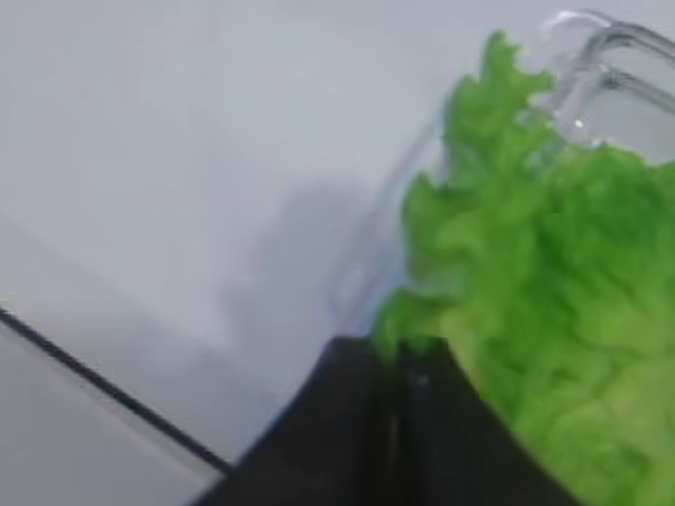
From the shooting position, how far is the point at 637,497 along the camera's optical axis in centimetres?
21.2

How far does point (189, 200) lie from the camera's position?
29.2cm

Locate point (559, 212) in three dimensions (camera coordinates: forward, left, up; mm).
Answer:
(218, -52, 9)

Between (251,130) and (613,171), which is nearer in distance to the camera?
(613,171)

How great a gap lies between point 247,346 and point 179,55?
97 millimetres

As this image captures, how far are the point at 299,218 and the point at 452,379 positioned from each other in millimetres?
183

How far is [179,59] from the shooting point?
0.304 meters

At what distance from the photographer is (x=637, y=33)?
0.899ft

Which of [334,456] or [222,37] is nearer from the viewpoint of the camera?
[334,456]

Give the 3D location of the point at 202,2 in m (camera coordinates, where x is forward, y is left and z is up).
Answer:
(0.307, 0.043, 0.081)

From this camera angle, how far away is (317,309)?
0.907 feet

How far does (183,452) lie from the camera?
0.897 feet

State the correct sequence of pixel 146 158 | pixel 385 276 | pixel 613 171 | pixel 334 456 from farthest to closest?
pixel 146 158
pixel 385 276
pixel 613 171
pixel 334 456

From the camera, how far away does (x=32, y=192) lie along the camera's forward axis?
0.303 meters

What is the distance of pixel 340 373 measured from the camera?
106mm

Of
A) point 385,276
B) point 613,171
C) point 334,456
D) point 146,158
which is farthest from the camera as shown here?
point 146,158

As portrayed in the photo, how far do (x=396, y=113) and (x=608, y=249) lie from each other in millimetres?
92

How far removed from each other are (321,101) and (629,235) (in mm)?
112

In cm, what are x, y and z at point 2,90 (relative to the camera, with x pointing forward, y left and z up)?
(31.4, 10.8, 5.3)

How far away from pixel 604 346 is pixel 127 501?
0.465ft

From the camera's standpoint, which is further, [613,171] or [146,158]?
[146,158]

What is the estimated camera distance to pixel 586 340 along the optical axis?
8.47 inches

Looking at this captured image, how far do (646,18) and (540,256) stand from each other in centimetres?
10.3
